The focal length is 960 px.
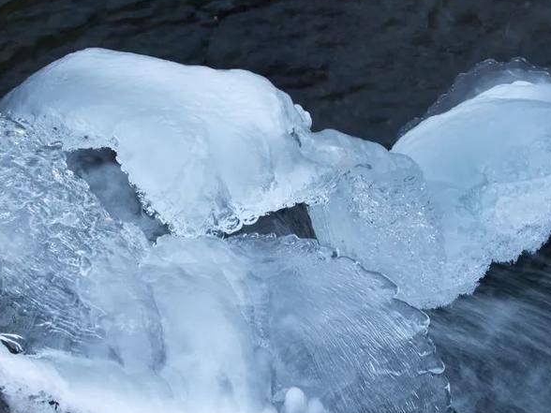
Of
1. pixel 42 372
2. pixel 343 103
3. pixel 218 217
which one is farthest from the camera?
pixel 343 103

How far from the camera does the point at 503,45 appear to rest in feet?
12.1

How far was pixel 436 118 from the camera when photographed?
3.32m

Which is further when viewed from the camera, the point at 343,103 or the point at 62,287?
the point at 343,103

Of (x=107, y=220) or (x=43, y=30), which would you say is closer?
(x=107, y=220)

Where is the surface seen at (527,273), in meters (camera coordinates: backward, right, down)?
(-3.22, 0.85, 0.23)

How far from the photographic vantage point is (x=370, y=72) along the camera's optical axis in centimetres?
360

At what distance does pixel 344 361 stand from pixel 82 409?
71cm

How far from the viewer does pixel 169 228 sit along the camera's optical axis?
9.14 ft

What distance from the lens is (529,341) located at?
10.2ft

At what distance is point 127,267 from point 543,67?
1.92 metres

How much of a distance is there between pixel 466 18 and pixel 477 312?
1.24 m

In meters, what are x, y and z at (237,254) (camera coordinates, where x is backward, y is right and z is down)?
(-2.70, -0.11, 0.14)

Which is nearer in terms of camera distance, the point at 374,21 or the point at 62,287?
the point at 62,287

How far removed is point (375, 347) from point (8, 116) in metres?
1.24

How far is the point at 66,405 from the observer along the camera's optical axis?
2.19 m

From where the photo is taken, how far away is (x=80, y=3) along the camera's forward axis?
12.4ft

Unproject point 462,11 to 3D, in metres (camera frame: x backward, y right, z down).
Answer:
(-3.73, 0.73, -0.76)

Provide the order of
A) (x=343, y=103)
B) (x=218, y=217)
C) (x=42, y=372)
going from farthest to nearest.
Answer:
(x=343, y=103) → (x=218, y=217) → (x=42, y=372)

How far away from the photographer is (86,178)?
9.46 feet

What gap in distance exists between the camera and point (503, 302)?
124 inches

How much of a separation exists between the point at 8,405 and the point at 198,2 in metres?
2.03

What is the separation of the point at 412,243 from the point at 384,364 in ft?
1.70
